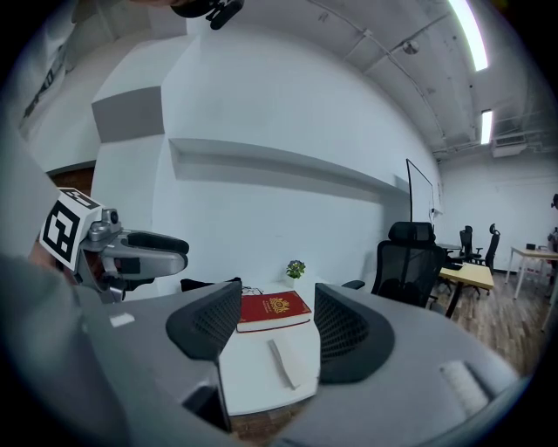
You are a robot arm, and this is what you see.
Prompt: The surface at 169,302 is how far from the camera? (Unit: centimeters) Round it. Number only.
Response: 5

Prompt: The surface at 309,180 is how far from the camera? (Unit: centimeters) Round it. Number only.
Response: 80

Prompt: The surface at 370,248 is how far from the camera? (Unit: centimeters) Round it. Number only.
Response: 101

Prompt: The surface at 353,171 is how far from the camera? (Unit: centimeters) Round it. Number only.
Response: 75

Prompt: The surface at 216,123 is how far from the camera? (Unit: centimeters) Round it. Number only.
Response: 48

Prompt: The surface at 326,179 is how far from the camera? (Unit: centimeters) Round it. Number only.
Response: 84

